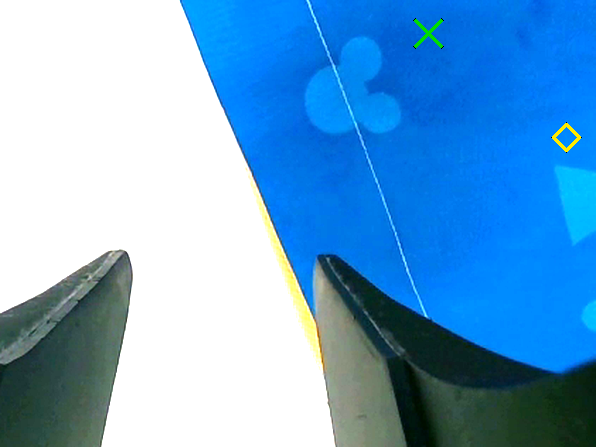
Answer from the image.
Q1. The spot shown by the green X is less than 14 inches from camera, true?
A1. Yes

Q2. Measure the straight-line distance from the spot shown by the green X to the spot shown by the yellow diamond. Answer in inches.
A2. 2.3 inches

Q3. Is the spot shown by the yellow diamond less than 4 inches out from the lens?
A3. No

